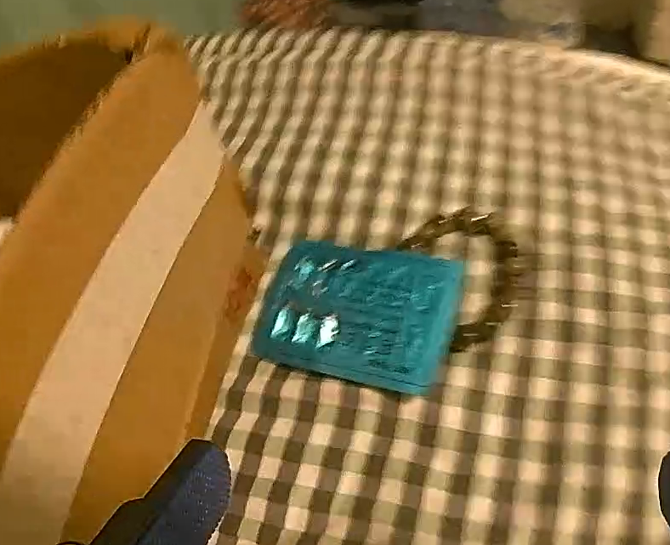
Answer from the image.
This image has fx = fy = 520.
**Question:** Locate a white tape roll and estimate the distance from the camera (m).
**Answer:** This image doesn't seem to have a white tape roll in it.

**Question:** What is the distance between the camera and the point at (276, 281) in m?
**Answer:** About 0.245 m

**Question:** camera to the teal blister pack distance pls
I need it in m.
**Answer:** About 0.219 m

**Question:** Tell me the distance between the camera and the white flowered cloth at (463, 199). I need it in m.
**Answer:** I can't find the white flowered cloth in this picture.

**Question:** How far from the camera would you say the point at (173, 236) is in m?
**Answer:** About 0.192 m

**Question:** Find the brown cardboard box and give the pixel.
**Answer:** (65, 311)

